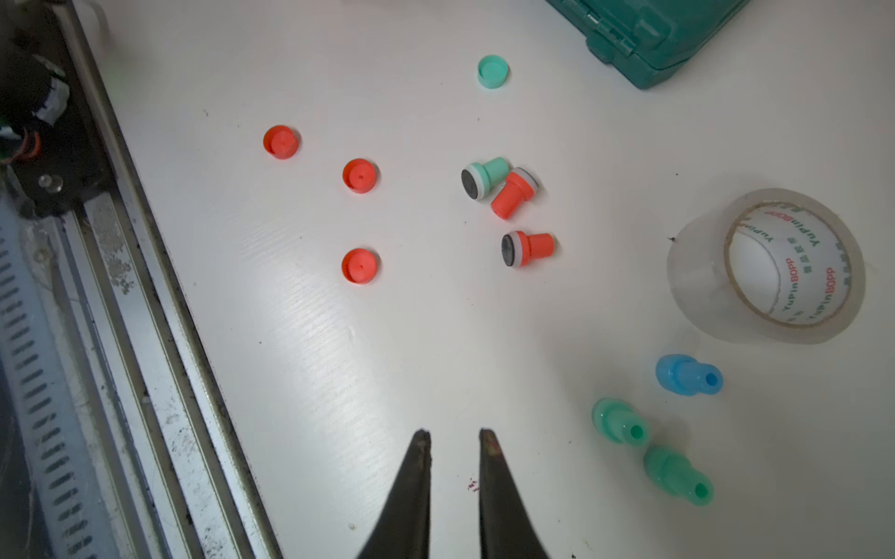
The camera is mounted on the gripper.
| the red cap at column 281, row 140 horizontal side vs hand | Left. |
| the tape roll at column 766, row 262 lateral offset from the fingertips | Right: 24.3 centimeters. |
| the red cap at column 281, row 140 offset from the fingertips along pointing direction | 22.1 centimeters. |
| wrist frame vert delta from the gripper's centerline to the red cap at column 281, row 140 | Up: 6.3 centimeters. |
